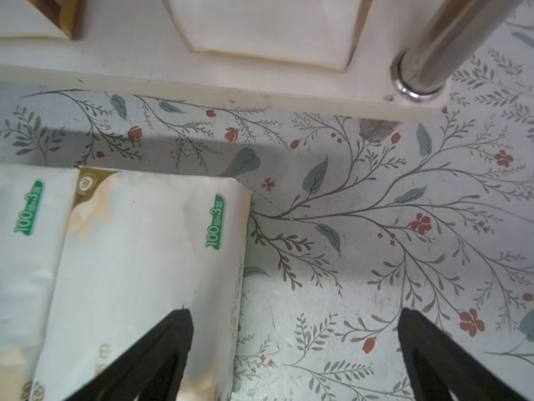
To put the inner white pack at (x=156, y=240) where the outer white pack at (x=29, y=201) is, should it go right or left in the photo?
Options: right | left
-> left
Approaching the inner white pack at (x=156, y=240): gripper up or down in frame?
Options: up | down
-> up
